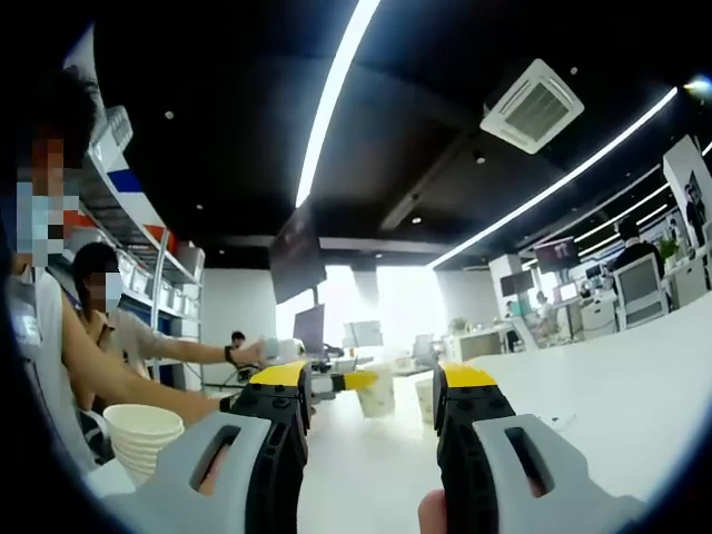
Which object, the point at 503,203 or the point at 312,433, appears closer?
the point at 312,433

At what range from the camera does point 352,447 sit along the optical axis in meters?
0.290

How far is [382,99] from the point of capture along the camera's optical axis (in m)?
1.927

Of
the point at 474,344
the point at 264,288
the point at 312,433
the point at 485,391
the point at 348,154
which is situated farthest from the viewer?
the point at 264,288

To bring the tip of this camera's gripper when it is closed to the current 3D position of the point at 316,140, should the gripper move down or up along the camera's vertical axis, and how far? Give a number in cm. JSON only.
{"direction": "up", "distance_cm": 110.1}

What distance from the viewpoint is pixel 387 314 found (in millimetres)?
5302

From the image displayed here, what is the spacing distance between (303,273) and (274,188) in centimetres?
236.5

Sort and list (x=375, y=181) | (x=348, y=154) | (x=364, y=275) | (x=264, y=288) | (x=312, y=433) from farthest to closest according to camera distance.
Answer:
(x=364, y=275) → (x=264, y=288) → (x=375, y=181) → (x=348, y=154) → (x=312, y=433)

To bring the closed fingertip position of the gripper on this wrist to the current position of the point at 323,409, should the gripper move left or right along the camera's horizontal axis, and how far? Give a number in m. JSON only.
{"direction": "left", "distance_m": 0.135}

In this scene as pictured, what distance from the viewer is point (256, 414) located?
65 millimetres

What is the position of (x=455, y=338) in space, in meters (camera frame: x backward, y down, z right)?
(-3.732, 1.395, 1.486)

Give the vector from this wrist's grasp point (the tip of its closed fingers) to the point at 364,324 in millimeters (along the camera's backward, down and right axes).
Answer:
(-4645, 1317, -121)

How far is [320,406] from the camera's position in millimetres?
560

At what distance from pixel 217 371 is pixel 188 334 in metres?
1.411

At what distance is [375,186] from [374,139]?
2.945ft

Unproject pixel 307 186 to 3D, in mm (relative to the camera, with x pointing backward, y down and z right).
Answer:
(-2480, -799, -689)

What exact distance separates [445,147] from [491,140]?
608mm

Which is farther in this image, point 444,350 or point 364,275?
point 364,275

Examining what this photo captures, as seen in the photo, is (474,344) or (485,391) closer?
(485,391)

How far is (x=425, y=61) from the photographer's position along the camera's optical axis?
1495mm

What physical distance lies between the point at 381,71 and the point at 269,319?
455.3 centimetres

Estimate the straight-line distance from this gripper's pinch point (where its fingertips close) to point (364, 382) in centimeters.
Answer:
23.0

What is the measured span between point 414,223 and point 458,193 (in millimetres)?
1142

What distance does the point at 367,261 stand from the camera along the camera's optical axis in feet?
18.358

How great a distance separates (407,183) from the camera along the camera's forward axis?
10.641 ft

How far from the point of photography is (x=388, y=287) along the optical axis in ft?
18.400

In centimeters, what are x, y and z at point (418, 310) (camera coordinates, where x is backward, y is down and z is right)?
(-558.2, 128.7, 120.0)
